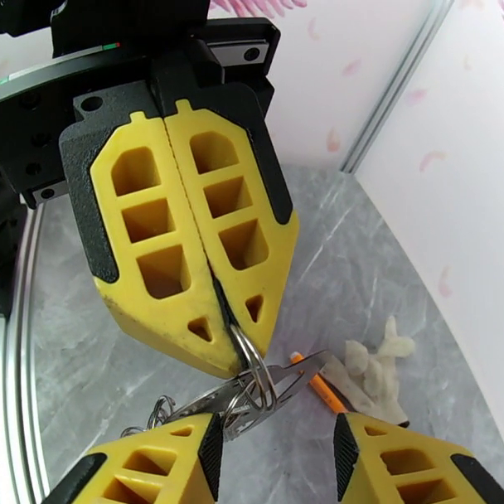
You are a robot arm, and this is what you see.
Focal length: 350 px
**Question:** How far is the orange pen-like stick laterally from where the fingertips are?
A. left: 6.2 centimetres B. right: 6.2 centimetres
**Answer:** B

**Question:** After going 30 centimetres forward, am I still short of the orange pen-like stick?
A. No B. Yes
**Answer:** A

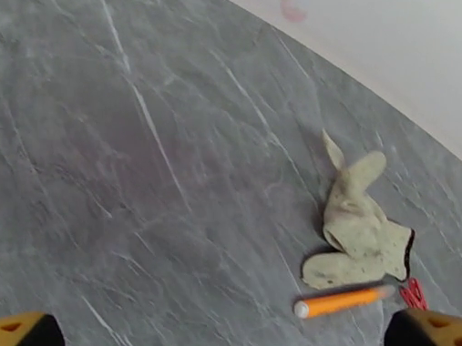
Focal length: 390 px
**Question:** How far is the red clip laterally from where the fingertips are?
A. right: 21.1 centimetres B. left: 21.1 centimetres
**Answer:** A

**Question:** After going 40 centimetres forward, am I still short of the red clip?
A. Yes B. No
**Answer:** B

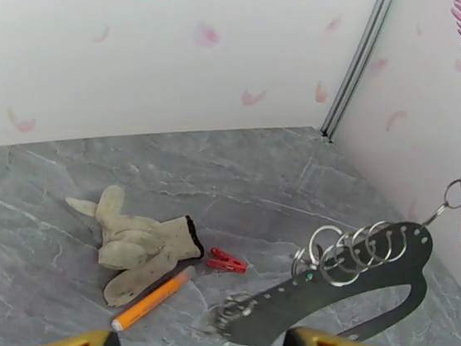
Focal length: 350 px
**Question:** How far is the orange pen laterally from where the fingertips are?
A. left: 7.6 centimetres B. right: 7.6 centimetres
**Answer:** A

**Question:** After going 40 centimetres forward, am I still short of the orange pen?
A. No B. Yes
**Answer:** A

